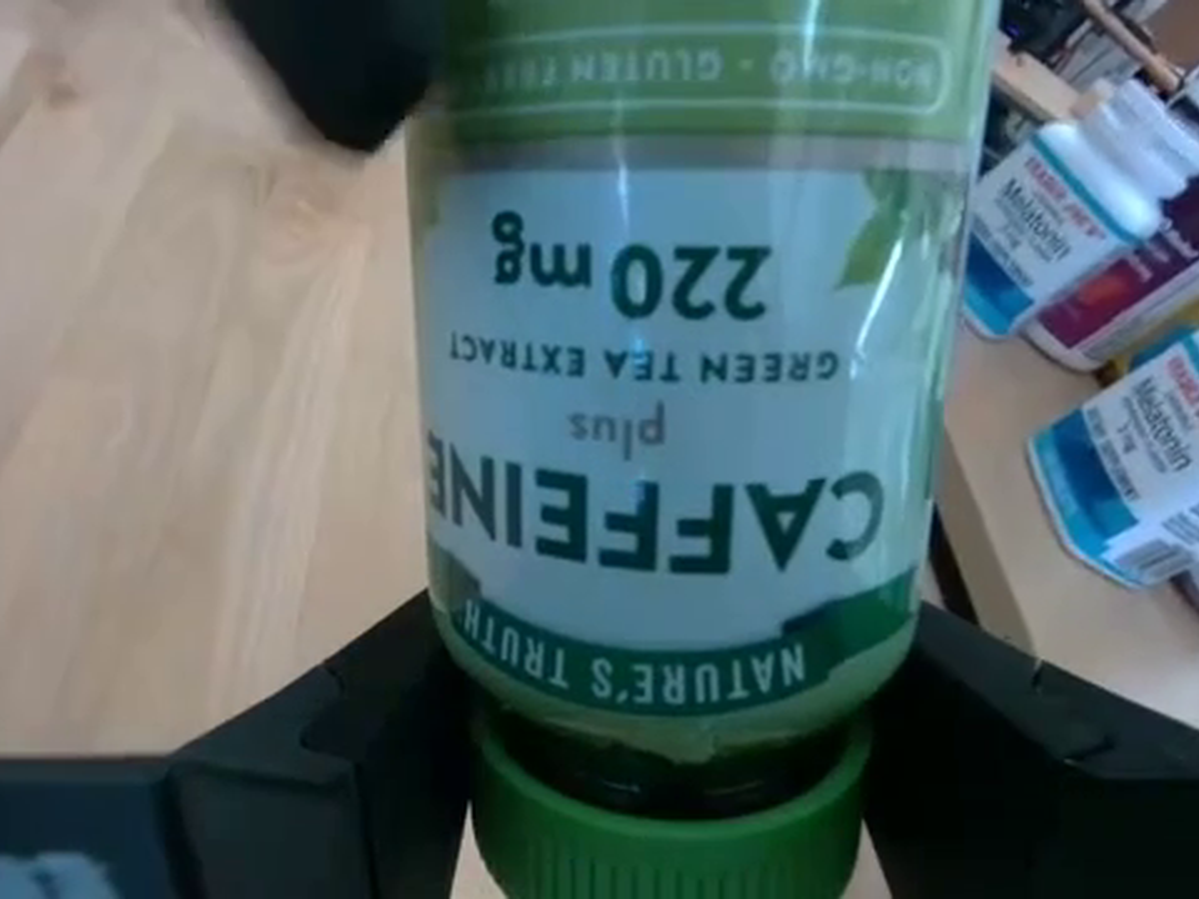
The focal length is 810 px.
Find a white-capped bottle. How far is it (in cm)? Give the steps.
Location: (1067, 208)
Endpoints: (1024, 145), (1108, 263)
Apparent size = sqrt((1108 - 1024)^2 + (263 - 145)^2) = 145 px
Real size ≈ 4.8 cm
Depth = focal length * real size / apparent size = 810 * 4.8 / 145 = 26.8 cm
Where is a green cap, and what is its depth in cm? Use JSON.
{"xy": [568, 850], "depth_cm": 7.1}
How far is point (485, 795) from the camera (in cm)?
7.8
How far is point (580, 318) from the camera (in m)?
0.06
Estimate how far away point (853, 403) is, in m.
0.06
